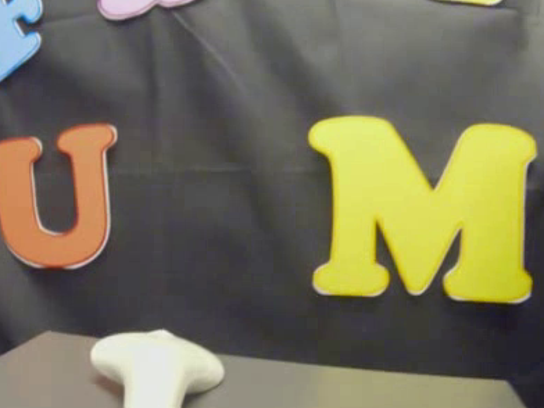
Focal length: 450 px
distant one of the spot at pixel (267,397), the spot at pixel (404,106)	the spot at pixel (404,106)
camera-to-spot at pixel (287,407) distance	32.9 cm
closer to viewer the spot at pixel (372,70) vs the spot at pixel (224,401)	the spot at pixel (224,401)
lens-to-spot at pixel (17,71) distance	80.9 cm
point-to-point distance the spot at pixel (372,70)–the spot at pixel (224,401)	61.9 cm
